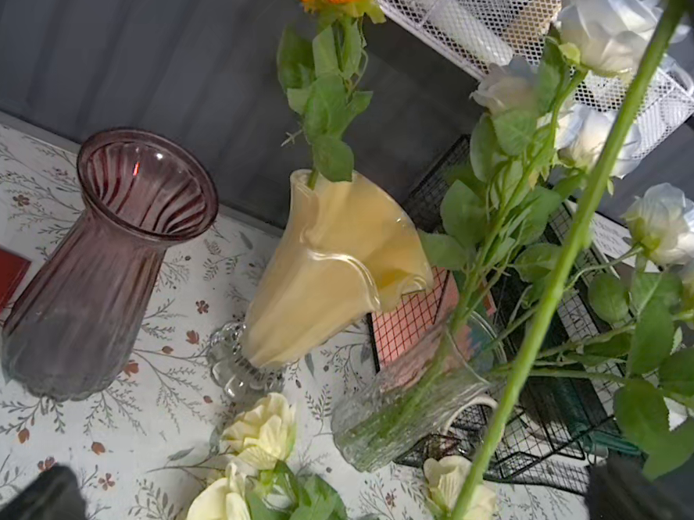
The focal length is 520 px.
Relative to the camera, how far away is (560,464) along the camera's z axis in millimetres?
798

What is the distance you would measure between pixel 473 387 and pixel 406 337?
211 millimetres

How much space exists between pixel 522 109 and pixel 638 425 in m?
0.221

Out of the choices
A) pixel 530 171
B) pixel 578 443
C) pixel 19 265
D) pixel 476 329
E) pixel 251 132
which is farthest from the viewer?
pixel 578 443

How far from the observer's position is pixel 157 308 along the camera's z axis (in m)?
0.555

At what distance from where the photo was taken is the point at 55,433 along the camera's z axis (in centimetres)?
43.3

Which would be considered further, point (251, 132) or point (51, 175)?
point (251, 132)

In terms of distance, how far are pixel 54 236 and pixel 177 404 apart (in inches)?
8.02

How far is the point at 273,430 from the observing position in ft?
1.635

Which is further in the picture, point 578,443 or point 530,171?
point 578,443

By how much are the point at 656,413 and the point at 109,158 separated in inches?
16.28

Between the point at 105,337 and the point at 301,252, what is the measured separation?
0.524ft

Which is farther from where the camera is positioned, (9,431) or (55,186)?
(55,186)

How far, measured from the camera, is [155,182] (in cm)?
38.6

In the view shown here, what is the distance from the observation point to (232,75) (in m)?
0.597

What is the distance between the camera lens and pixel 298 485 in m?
0.504

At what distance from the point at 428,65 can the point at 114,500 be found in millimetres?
520

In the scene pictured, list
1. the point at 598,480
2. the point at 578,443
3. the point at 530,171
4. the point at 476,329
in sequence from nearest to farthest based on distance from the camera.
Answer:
the point at 598,480 < the point at 530,171 < the point at 476,329 < the point at 578,443

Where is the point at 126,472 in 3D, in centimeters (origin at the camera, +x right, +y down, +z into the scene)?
(-18.2, 16.1, 45.1)

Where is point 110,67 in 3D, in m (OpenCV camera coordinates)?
(-0.271, -0.208, 0.573)

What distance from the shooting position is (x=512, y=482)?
2.370 ft

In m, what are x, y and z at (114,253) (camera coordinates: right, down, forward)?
(-0.156, -0.006, 0.350)

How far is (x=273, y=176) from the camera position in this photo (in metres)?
0.708
